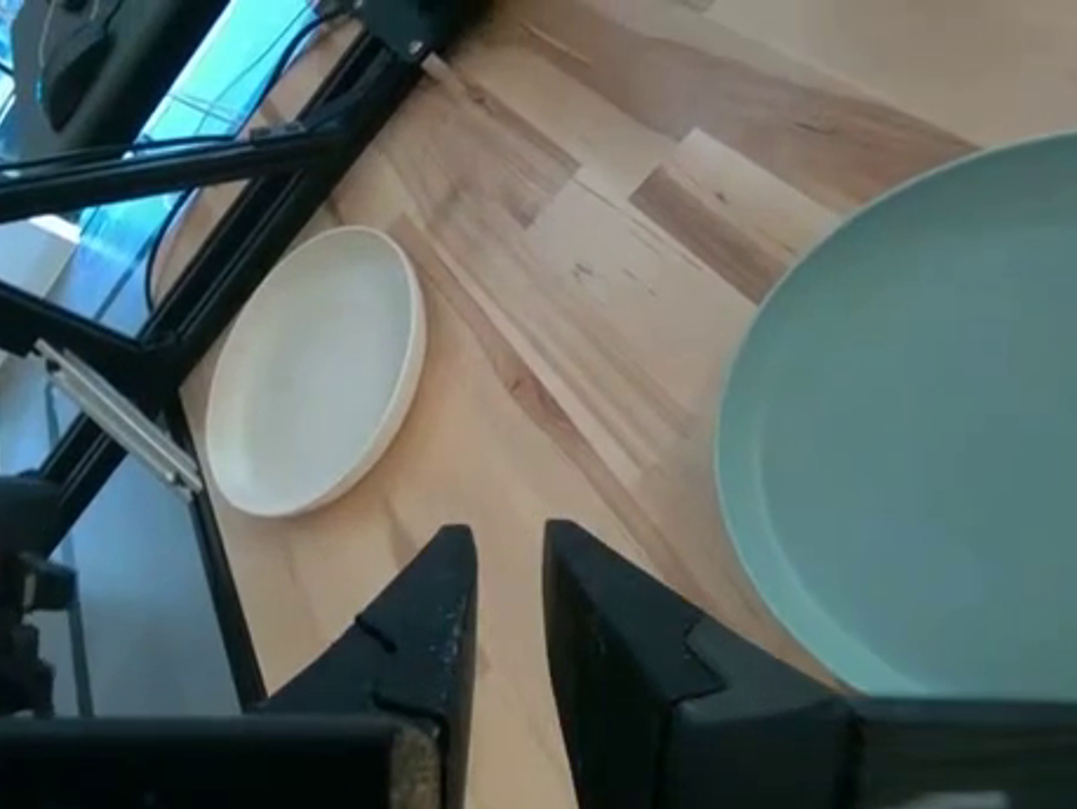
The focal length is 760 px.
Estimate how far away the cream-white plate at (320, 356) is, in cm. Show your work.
Actual span ≈ 19.0 cm
Edges: (254, 513), (381, 233)
Span in pixels = √((381 - 254)² + (513 - 233)²) = 307 px
Distance from the camera = focal length · actual span / span in pixels = 760 · 19.0 / 307 = 47.0 cm
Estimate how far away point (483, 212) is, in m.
0.433
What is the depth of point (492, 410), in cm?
38.2
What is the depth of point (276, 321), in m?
0.536
